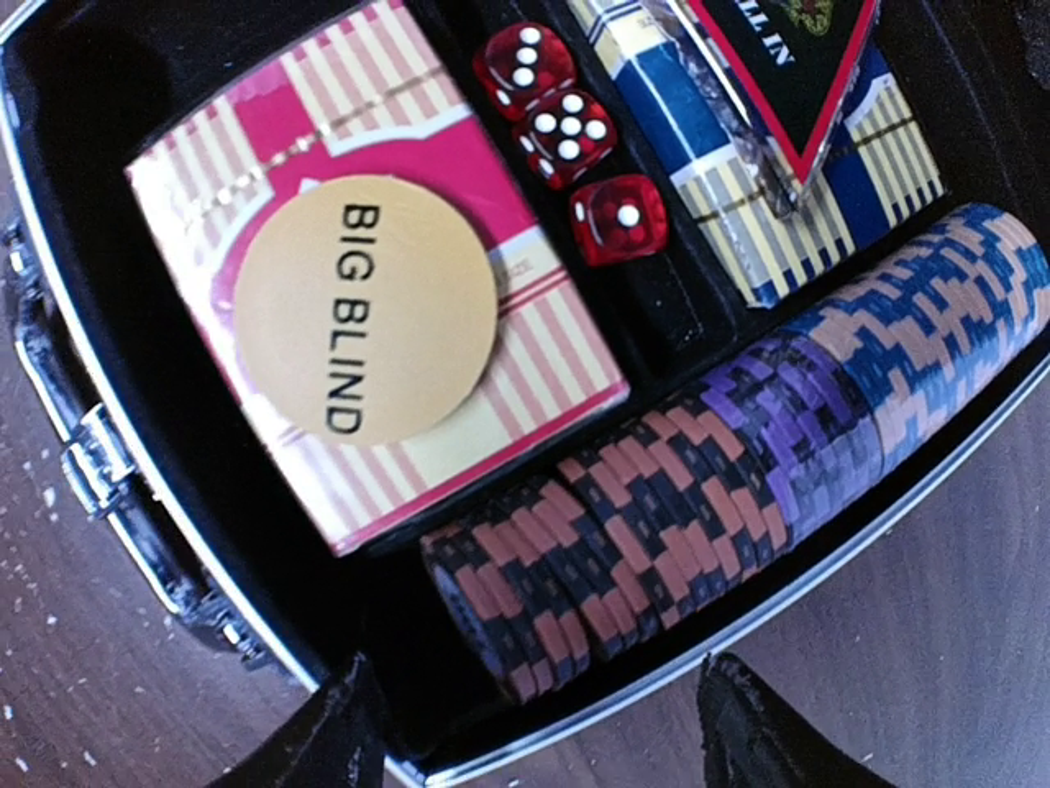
the red dice @ (617, 212) measured width: 0.019 m
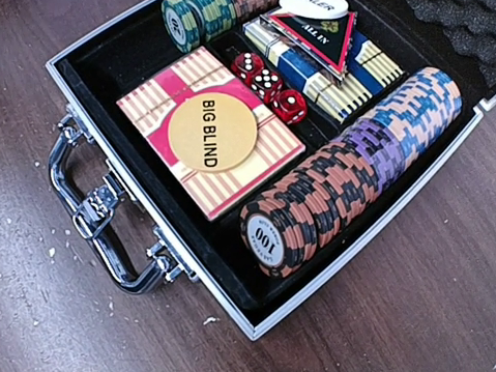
the yellow disc measured width: 0.047 m
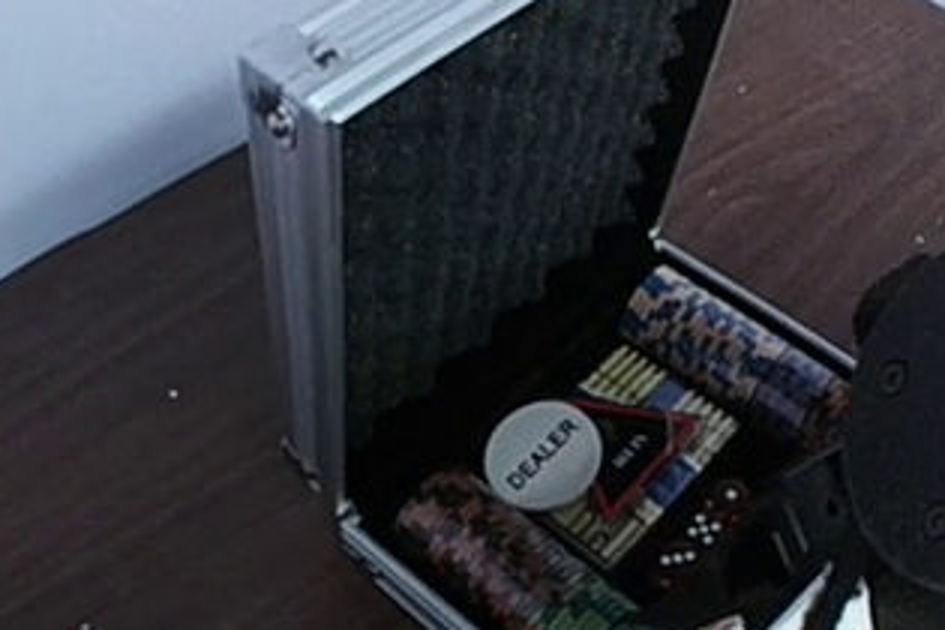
the white DEALER disc measured width: 0.046 m
